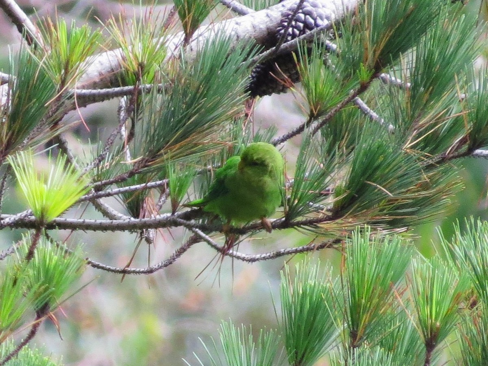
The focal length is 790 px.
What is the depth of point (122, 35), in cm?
56.6
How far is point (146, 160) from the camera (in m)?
0.541
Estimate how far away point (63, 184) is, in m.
0.468
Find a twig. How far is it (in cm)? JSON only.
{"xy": [269, 253], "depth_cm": 63.0}
